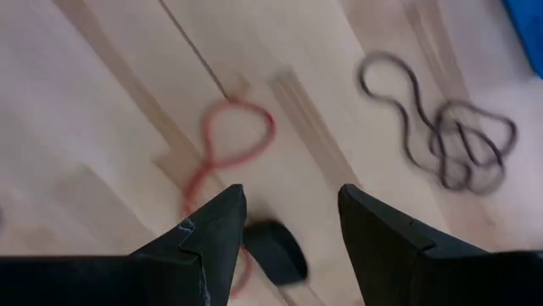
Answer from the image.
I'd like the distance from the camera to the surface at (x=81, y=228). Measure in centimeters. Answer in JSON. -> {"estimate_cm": 16.7}
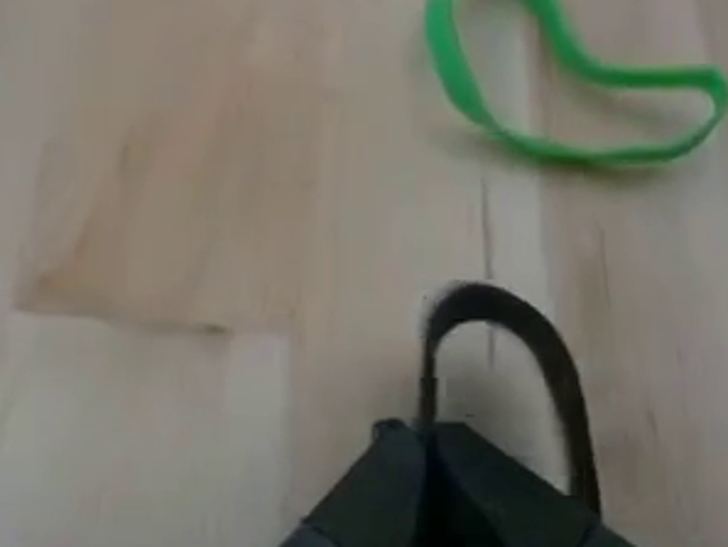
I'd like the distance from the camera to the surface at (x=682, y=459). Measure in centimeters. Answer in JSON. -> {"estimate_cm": 13.4}
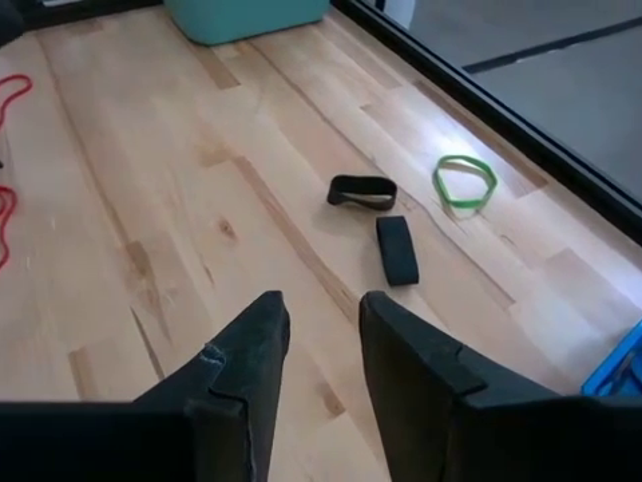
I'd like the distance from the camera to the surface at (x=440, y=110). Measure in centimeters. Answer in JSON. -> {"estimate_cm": 44.1}
